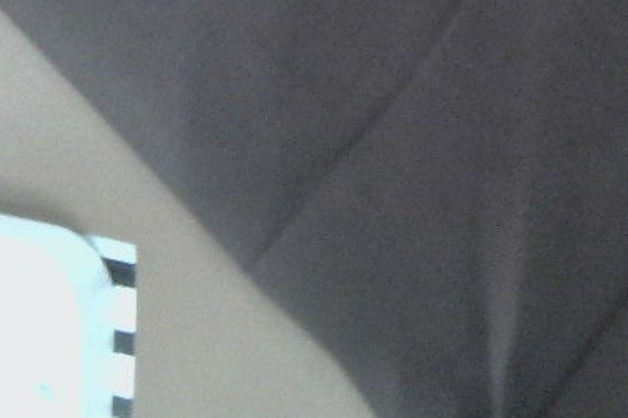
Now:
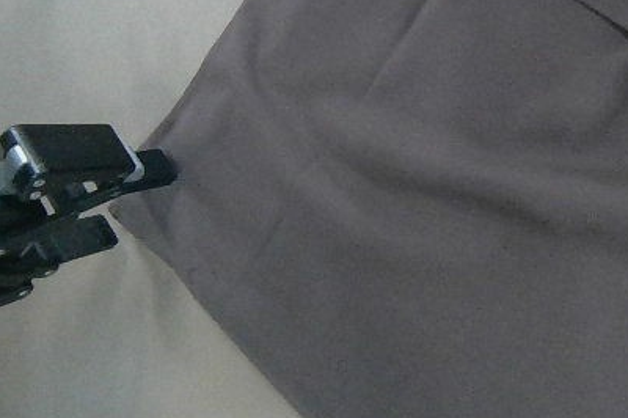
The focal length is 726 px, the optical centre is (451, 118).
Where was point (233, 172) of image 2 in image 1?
out of view
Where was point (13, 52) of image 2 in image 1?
out of view
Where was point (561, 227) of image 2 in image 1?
out of view
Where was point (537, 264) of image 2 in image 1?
out of view
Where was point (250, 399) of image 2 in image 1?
out of view
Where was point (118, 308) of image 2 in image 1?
out of view
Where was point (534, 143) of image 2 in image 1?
out of view
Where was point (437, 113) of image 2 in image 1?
out of view
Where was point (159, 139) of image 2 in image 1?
out of view
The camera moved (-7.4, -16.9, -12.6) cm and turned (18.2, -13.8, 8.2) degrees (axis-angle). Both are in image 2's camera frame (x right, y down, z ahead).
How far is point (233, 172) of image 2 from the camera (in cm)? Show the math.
Match in image 1: out of view, so can't triangulate
Depth ≈ 41.2 cm
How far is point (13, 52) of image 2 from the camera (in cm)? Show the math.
Match in image 1: out of view, so can't triangulate
Depth ≈ 50.5 cm
